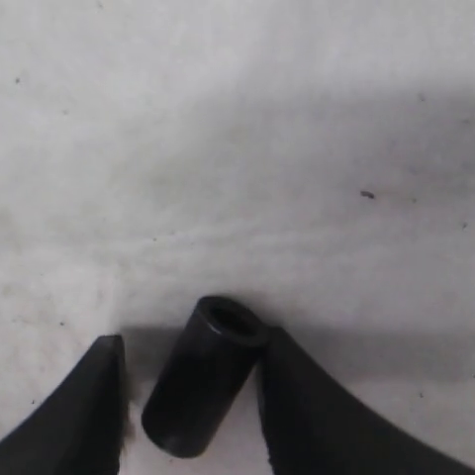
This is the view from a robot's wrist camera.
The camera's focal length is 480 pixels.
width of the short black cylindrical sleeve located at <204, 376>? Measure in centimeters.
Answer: 1.8
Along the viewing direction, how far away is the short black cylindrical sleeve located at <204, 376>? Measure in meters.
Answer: 0.109
